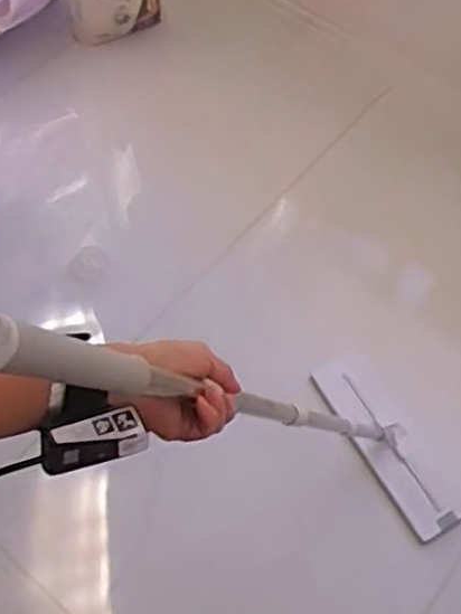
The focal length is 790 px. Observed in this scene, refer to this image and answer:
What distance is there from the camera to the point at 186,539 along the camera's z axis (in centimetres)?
156.4

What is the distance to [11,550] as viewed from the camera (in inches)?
56.81

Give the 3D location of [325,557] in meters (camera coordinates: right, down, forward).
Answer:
(0.181, 0.473, 1.526)

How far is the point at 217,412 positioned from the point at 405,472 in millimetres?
954

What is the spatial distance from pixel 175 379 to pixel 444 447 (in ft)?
3.51

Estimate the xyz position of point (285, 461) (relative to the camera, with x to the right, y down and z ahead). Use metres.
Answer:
(0.112, 0.305, 1.589)

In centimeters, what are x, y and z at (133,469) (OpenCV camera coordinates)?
(-18.8, 31.6, 157.9)

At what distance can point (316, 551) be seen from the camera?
1532 mm

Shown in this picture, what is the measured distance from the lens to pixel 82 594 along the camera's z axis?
1418 mm

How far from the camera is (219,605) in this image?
59.76 inches

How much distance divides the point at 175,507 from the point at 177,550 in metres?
0.08

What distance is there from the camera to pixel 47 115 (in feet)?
7.29

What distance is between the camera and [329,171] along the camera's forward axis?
2171mm

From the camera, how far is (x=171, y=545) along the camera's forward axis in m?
1.56

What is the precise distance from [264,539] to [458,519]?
14.52 inches

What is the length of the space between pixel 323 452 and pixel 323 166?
0.90m

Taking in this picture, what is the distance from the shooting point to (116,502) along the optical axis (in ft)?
5.16
